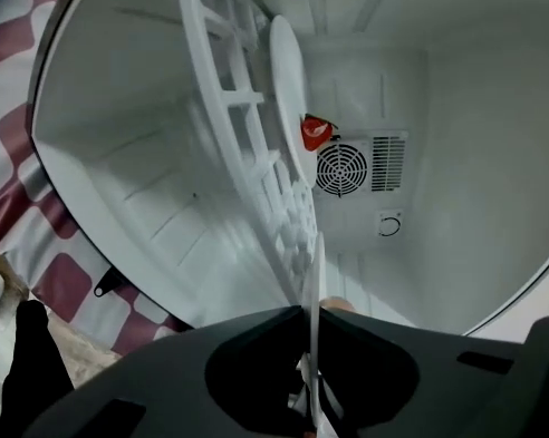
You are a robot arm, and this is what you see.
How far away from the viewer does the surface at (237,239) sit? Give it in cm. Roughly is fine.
It's roughly 39 centimetres from the lens.

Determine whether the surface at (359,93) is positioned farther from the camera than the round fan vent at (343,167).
No.

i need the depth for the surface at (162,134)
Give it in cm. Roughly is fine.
Close to 23 centimetres.

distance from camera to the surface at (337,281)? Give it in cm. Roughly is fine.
Depth: 27 centimetres.

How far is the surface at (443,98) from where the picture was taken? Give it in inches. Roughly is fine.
About 4 inches from the camera.

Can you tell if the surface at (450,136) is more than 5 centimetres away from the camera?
Yes.

